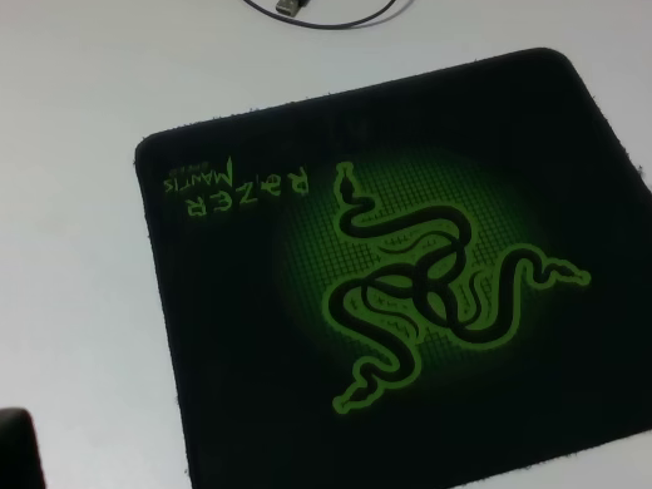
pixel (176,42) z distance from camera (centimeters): 51
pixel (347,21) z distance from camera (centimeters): 52
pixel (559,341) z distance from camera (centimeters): 38
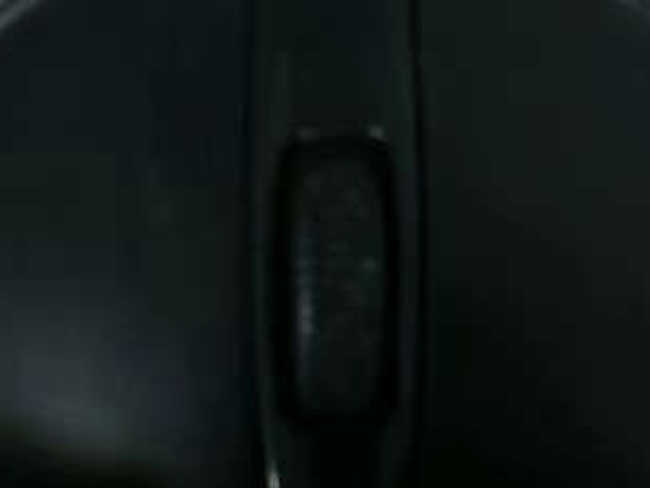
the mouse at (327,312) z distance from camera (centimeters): 9
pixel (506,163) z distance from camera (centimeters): 9
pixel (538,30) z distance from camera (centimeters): 9
